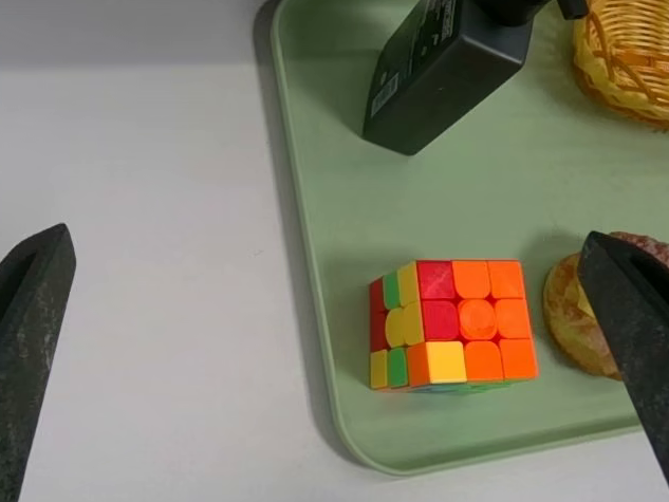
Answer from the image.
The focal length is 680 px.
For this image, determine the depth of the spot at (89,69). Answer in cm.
33.9 cm
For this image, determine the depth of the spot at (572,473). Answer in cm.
36.9 cm
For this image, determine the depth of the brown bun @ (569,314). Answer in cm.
36.6 cm
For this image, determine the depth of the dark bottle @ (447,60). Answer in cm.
30.3 cm
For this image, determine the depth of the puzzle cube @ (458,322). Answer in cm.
30.4 cm
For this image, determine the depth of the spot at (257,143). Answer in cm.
36.0 cm
